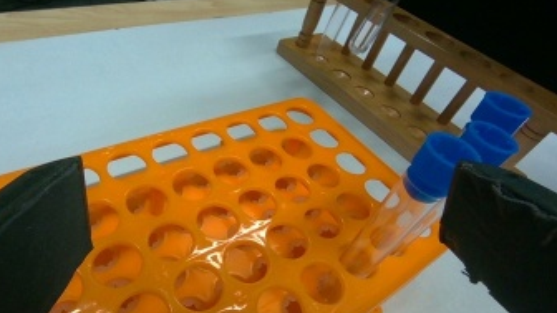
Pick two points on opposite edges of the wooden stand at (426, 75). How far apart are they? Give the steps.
True size ≈ 9.1 cm
Opposite edges: (389, 142), (449, 35)
Apparent size = √((449 − 389)² + (142 − 35)²) = 123 px
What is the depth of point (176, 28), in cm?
37.8
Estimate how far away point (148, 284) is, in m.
0.132
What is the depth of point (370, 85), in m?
0.339
